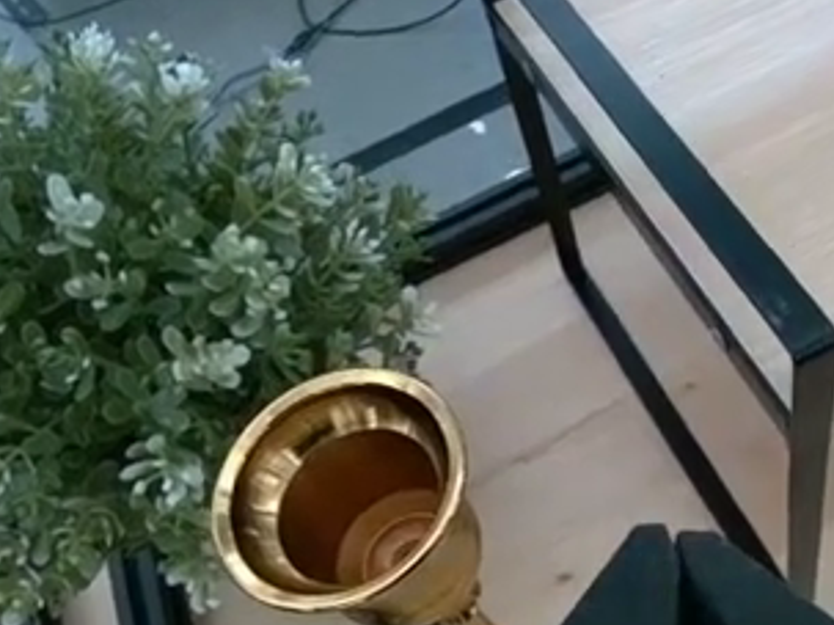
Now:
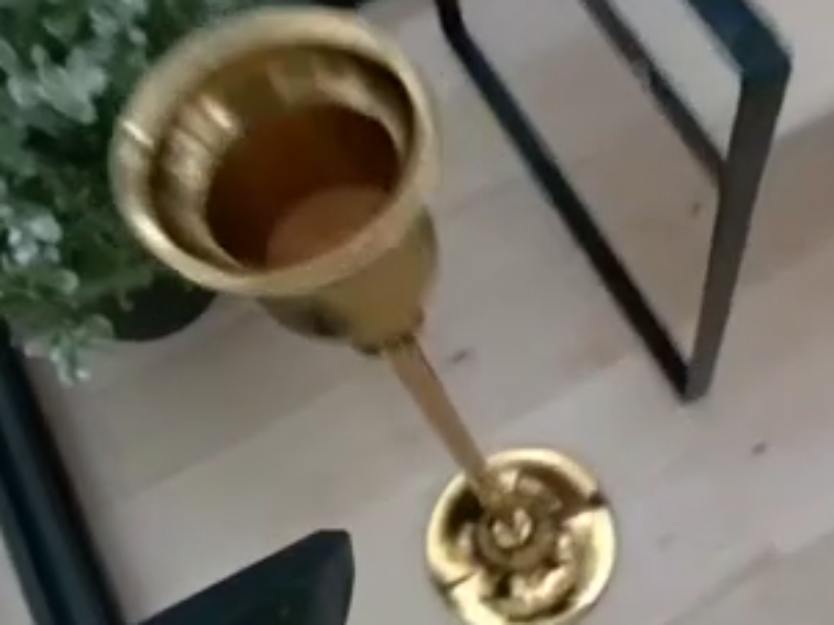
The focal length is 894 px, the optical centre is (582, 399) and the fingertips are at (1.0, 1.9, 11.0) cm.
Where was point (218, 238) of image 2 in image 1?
[290, 557]
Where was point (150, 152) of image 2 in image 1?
[231, 496]
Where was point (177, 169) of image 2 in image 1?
[257, 503]
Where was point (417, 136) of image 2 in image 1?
[449, 459]
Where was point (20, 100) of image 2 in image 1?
[179, 377]
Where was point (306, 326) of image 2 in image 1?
[366, 618]
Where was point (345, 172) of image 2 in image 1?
[398, 482]
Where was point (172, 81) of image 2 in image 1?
[252, 433]
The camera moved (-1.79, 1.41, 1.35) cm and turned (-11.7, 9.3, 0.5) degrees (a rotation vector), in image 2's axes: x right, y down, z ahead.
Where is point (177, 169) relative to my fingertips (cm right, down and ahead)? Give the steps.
Same point in image 1: (257, 503)
Lens distortion: small
Without the rotation = (257, 503) rotated by (11.7, -9.3, -0.5) degrees = (82, 324)
Shift in y = 324 − 169 = 155 px
Pixels from centre = 324 − 399 = -75 px
Depth = (focal length × move down − pixels from centre × move ahead) ÷ shift = (894 × 1.41 − (-75) × 1.35) ÷ 155 = (1260.54 − (-101.25)) ÷ 155 = 1361.79 ÷ 155 = 8.8 cm
Right of the camera = (x − centre x) × depth ÷ focal length = (177 − 582) × 8.8 ÷ 894 = -4.0 cm
Down from the camera = (y − centre y) × depth ÷ focal length = (169 − 399) × 8.8 ÷ 894 = -2.3 cm
Offset = (right, down, depth) − fingertips = (-4.0, -2.3, 8.8) − (1.0, 1.9, 11.0) = (-5.0, -4.2, -2.2) cm
If I closed now, would that point be between the fingertips? no
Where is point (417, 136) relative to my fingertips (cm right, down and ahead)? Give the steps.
Same point in image 1: (449, 459)
Lens distortion: small
Without the rotation = (449, 459) rotated by (11.7, -9.3, -0.5) degrees = (293, 276)
Shift in y = 276 − 136 = 140 px
Pixels from centre = 276 − 399 = -123 px
Depth = (focal length × move down − pixels from centre × move ahead) ÷ shift = (894 × 1.41 − (-123) × 1.35) ÷ 140 = (1260.54 − (-166.05)) ÷ 140 = 1426.59 ÷ 140 = 10.2 cm
Right of the camera = (x − centre x) × depth ÷ focal length = (417 − 582) × 10.2 ÷ 894 = -1.9 cm
Down from the camera = (y − centre y) × depth ÷ focal length = (136 − 399) × 10.2 ÷ 894 = -3.0 cm
Offset = (right, down, depth) − fingertips = (-1.9, -3.0, 10.2) − (1.0, 1.9, 11.0) = (-2.9, -4.9, -0.8) cm
If I closed now, would that point be between the fingertips? no
